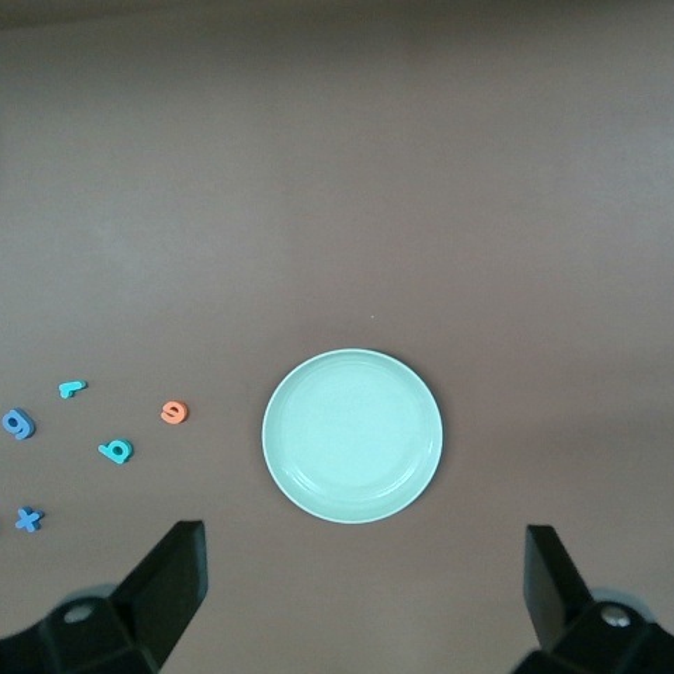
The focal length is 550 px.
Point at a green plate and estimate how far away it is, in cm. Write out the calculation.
Location: (351, 435)
Edges: (261, 435), (443, 435)
Span in the image = 443 - 261 = 182 px
Physical span ≈ 20.0 cm
Depth = focal length * physical span / span in the image = 550 * 20.0 / 182 = 60.4 cm
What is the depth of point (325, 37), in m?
0.573
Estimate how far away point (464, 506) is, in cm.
63.6
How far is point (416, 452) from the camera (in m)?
0.617
